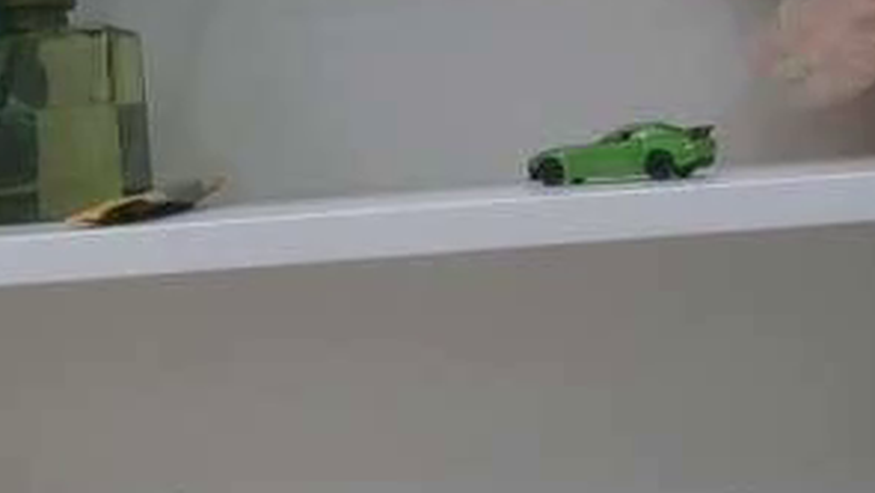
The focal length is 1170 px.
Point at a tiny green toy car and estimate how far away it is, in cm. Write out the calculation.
Pixel: (665, 152)
Edges: (531, 158), (714, 147)
Size in pixels = sqrt((714 - 531)^2 + (158 - 147)^2) = 183 px
Physical size ≈ 7.8 cm
Depth = focal length * physical size / size in pixels = 1170 * 7.8 / 183 = 49.9 cm
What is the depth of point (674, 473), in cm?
68.4
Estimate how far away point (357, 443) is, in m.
0.684
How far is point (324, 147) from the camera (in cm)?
66.8
